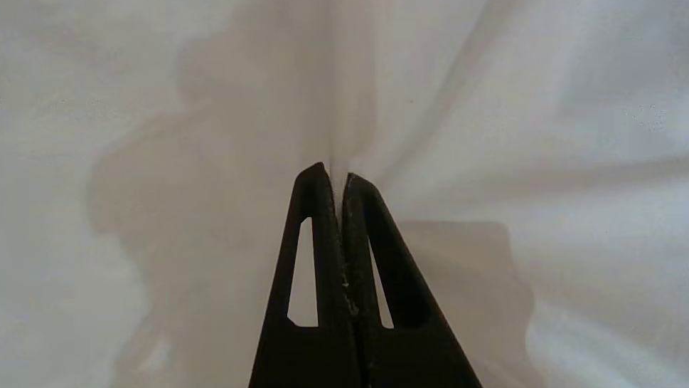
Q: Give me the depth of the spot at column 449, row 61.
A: About 0.173 m
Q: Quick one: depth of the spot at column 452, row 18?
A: About 0.173 m
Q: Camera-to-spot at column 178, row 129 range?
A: About 0.186 m
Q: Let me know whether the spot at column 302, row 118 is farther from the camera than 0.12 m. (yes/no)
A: Yes
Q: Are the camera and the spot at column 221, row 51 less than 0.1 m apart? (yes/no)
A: No
